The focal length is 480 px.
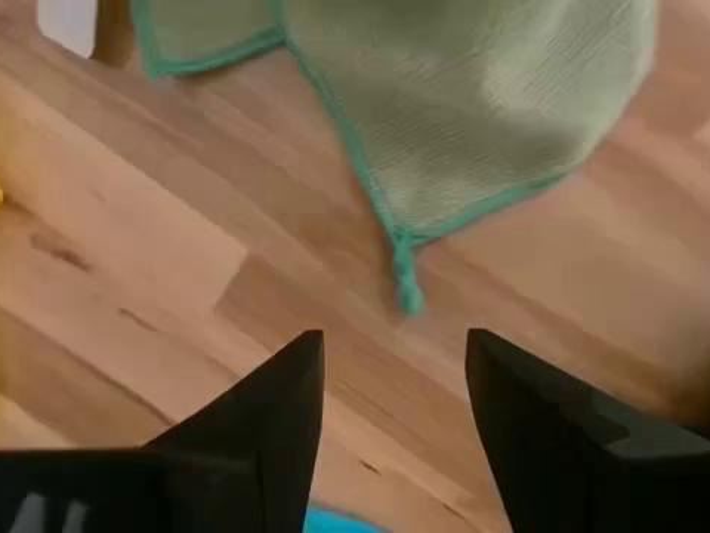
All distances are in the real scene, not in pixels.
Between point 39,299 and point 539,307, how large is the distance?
219mm

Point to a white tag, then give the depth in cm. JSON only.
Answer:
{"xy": [67, 22], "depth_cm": 19.5}

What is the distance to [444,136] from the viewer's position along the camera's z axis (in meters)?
0.18

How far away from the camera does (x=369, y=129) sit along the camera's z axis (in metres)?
0.19

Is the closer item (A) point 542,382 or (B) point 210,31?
(A) point 542,382

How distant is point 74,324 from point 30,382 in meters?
0.04

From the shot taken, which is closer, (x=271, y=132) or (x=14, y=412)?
(x=271, y=132)

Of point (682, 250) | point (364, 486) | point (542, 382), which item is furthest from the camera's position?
point (364, 486)

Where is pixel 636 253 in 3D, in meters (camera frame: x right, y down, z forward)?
(0.107, -0.005, 0.181)

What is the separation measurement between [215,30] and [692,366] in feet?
0.75

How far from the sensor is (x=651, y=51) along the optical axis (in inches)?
6.67

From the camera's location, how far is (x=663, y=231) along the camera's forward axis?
17.8cm

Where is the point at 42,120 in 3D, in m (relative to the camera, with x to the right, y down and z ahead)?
(-0.134, -0.062, 0.203)

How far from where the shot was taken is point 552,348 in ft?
0.62

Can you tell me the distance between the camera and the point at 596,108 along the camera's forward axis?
175mm

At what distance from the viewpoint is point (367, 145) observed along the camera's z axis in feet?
0.61

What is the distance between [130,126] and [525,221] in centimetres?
16.5

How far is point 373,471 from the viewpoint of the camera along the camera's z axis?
0.686 ft
